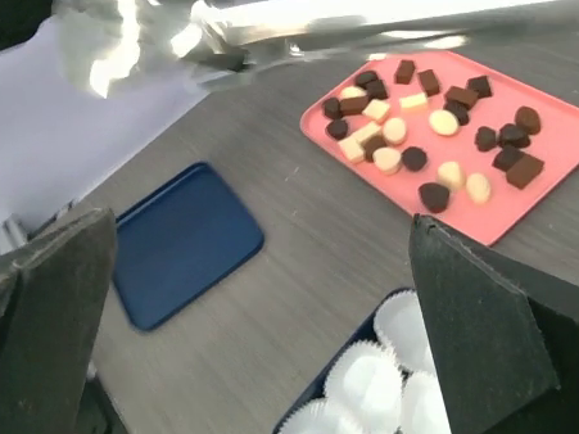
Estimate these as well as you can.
Which would the camera see as farther away: the dark blue tray at pixel 189,234 or the pink tray at pixel 571,134?
The dark blue tray.

What distance is there between the pink tray at pixel 571,134 and the dark blue tray at pixel 189,234? Roughly is fine.
0.46m.

camera to the chocolate at pixel 529,166 distance pls
Roughly is fine.
0.53m.

Tell me the width of the dark blue tray at pixel 189,234 in the real world. Roughly is fine.
0.19m.

